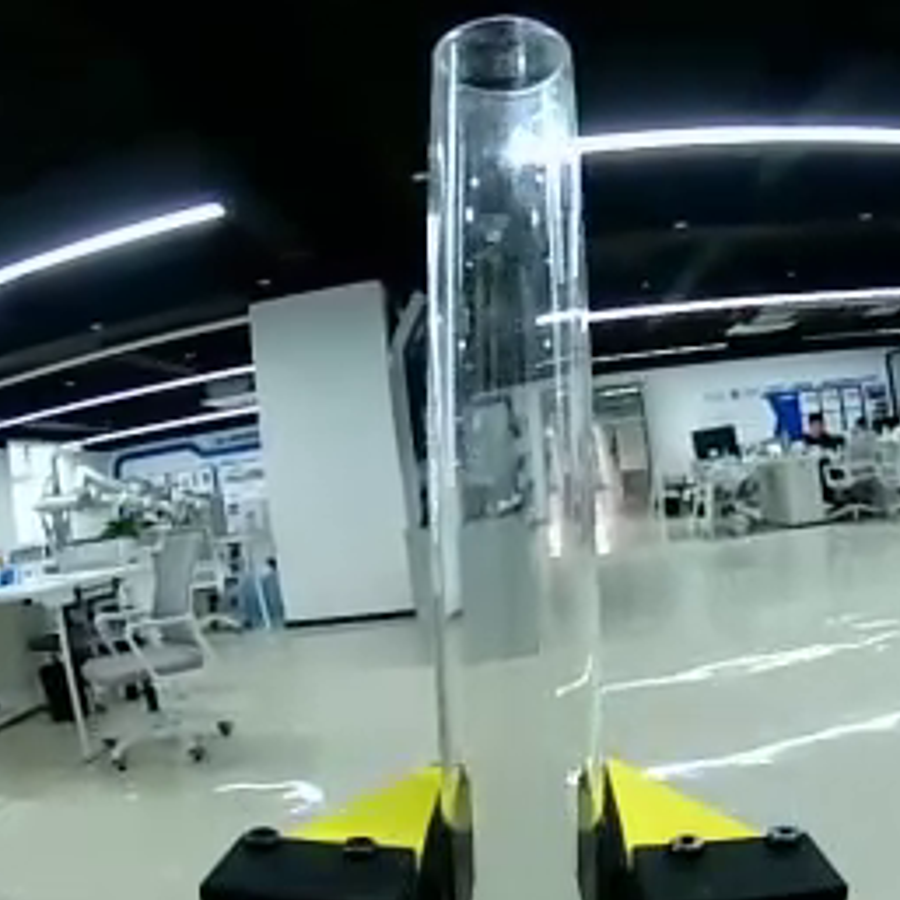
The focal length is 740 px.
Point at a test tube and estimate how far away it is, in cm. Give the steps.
Location: (509, 327)
Endpoints: (441, 617), (598, 615)
Apparent size = √((598 − 441)² + (617 − 615)²) = 157 px
True size ≈ 2.0 cm
Depth = focal length × true size / apparent size = 740 × 2.0 / 157 = 9.4 cm
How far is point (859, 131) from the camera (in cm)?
345.4
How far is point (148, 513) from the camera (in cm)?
417.3
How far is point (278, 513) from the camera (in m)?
4.84
